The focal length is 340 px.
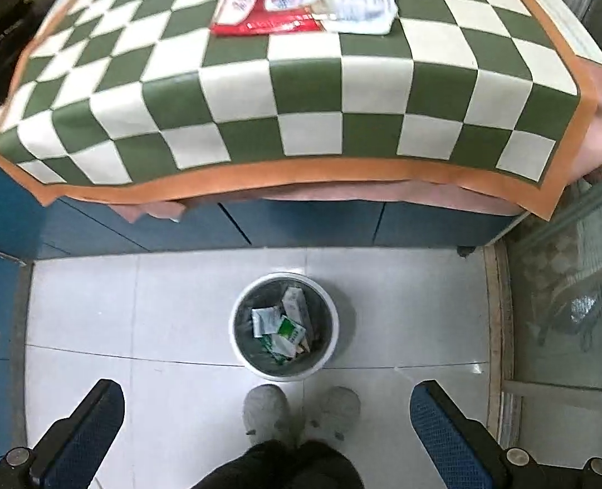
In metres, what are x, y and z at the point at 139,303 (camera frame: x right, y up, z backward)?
(-0.597, -0.210, -1.193)

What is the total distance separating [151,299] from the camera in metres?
1.194

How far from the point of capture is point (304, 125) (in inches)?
17.84

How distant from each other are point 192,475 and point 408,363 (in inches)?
32.90

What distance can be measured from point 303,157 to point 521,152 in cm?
33.3

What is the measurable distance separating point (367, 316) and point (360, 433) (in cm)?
38.3

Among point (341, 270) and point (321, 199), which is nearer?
point (321, 199)

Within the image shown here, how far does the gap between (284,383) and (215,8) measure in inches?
40.55

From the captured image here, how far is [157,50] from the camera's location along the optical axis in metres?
0.408

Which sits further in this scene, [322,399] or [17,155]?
[322,399]

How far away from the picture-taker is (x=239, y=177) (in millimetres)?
533

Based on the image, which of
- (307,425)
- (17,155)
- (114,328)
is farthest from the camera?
(114,328)

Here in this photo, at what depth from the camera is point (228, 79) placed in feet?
1.262

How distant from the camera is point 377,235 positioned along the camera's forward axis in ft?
3.364

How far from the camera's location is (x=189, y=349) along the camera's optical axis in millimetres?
1128

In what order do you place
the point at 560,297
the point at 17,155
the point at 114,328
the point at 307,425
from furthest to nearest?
1. the point at 114,328
2. the point at 307,425
3. the point at 560,297
4. the point at 17,155

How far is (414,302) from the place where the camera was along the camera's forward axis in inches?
44.04

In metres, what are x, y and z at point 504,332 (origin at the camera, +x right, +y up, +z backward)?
(0.706, -0.273, -1.033)

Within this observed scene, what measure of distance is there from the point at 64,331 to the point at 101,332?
21.2cm

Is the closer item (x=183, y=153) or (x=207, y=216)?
(x=183, y=153)

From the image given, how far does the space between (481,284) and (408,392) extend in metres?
0.455

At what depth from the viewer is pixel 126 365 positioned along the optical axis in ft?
3.693

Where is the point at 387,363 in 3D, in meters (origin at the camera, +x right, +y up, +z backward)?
(0.286, -0.373, -1.063)
